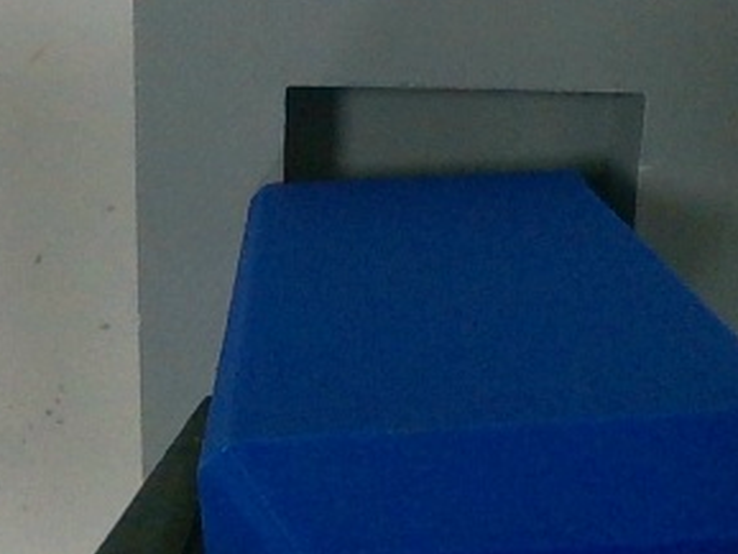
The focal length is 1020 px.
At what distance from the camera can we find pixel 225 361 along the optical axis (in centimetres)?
8.8

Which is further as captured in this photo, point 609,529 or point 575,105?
point 575,105

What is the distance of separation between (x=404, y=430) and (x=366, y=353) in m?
0.013

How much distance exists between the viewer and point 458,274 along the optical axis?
10.2 centimetres

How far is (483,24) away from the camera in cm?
13.8

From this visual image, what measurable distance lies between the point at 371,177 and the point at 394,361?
68 millimetres

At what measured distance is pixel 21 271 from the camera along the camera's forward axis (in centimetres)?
21.1

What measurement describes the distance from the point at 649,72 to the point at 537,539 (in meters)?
0.091

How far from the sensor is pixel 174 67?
0.134 meters

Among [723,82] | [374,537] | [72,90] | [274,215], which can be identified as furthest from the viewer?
[72,90]

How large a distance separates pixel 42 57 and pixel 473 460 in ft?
0.513

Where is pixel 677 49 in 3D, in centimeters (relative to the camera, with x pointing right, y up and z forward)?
(4.4, 3.2, 14.1)

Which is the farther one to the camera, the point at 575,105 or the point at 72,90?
the point at 72,90

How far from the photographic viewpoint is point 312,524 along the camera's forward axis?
0.069m

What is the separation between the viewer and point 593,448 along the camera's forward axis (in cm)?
7.2

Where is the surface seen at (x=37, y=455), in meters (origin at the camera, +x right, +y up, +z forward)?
(-0.072, -0.038, 0.223)

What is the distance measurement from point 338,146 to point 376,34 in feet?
0.058

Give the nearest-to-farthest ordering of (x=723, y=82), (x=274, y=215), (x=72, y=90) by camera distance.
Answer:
1. (x=274, y=215)
2. (x=723, y=82)
3. (x=72, y=90)

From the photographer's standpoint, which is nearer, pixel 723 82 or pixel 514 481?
pixel 514 481

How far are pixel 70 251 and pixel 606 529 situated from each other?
0.531 ft

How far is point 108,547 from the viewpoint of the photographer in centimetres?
7.8

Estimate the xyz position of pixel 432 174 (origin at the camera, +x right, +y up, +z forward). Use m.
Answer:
(0.009, 0.015, 0.148)

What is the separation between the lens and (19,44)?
19.7 cm
